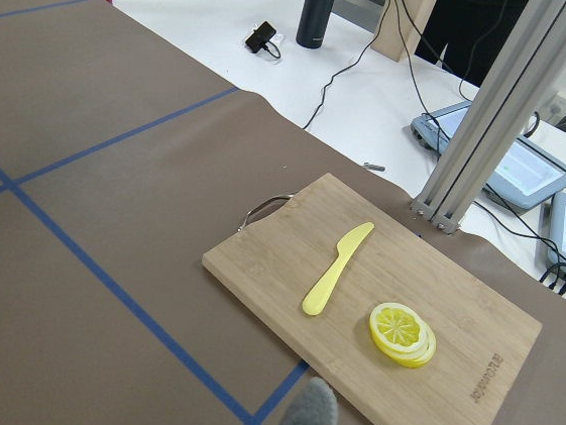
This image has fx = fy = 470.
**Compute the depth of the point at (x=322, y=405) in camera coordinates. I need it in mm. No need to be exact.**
179mm

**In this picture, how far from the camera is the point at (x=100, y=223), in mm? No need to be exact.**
541mm

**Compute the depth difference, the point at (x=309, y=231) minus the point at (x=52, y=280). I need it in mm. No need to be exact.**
97mm

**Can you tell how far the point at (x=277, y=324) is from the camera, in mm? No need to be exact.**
477mm

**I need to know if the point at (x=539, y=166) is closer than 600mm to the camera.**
nope

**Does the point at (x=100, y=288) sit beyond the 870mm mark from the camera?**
nope

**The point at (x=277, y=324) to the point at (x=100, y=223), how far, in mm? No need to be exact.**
240mm

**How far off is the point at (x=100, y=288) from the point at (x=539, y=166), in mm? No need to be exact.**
873mm

